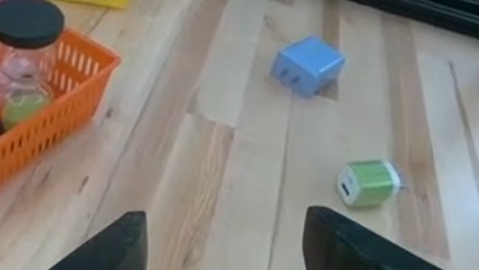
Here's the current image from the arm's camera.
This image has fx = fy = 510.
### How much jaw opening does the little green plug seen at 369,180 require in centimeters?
4.6cm

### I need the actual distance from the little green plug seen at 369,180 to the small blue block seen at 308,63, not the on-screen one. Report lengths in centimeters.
14.0cm

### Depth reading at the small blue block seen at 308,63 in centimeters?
47.0cm

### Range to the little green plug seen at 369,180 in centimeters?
37.5cm

